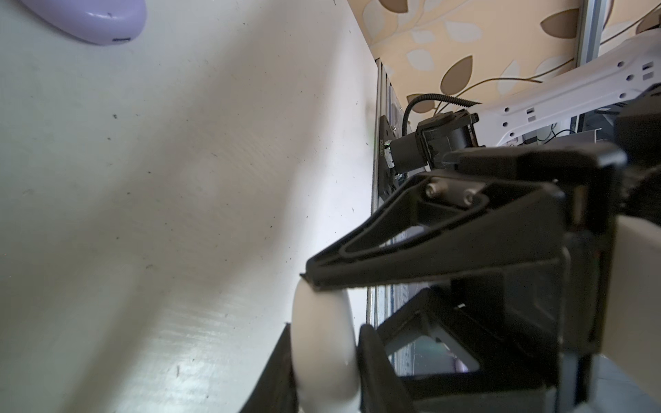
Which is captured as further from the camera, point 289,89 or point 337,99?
point 337,99

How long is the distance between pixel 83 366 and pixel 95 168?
7.5 centimetres

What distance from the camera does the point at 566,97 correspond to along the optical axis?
12.51 inches

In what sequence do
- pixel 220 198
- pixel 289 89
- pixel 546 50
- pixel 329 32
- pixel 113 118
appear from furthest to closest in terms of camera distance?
pixel 546 50 → pixel 329 32 → pixel 289 89 → pixel 220 198 → pixel 113 118

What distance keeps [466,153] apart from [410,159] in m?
0.300

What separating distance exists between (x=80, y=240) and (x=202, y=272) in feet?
0.172

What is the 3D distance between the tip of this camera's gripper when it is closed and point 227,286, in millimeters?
78

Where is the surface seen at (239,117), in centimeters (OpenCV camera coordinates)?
(-6.9, -6.3, 17.7)

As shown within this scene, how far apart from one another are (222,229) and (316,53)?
262 mm

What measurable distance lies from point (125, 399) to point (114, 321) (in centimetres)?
3.0

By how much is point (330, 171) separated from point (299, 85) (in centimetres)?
9.4

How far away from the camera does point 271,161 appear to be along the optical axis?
0.195m

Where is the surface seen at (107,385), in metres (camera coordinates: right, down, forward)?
(-0.089, 0.068, 0.093)

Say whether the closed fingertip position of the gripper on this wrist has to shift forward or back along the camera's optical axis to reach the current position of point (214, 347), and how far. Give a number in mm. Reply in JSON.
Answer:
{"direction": "forward", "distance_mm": 33}

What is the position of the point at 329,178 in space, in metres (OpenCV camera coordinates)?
(-0.001, -0.029, 0.266)

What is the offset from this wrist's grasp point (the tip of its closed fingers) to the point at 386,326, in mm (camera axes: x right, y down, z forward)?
(32, 13, 34)

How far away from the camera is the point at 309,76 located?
27.7 cm

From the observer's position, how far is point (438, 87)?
2.098 feet

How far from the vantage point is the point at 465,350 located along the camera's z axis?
0.348 feet

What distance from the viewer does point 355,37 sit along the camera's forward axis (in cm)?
46.1

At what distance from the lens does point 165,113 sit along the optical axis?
0.133 metres

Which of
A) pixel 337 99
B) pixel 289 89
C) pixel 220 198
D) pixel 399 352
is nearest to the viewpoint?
pixel 220 198

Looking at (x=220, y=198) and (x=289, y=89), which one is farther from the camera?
(x=289, y=89)

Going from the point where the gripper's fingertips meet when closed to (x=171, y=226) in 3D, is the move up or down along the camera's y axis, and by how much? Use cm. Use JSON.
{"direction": "up", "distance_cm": 4.0}

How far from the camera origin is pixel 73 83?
0.338 ft

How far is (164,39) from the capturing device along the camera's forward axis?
5.54 inches
